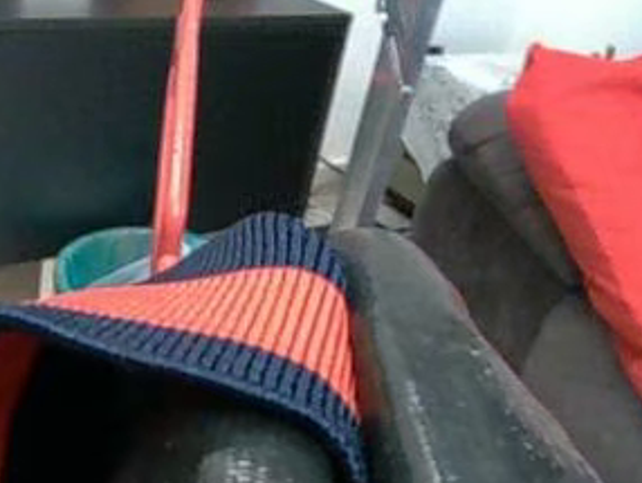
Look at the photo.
**The point at (x=72, y=3) from the striped dark garment @ (x=122, y=344), distance?**
~114.0 centimeters

**Distance of the striped dark garment @ (x=122, y=344) from the lens?**
~6.0 centimeters

**Which is nearer to the camera, would you say: the point at (x=252, y=223) or the point at (x=535, y=286)?**
The point at (x=252, y=223)

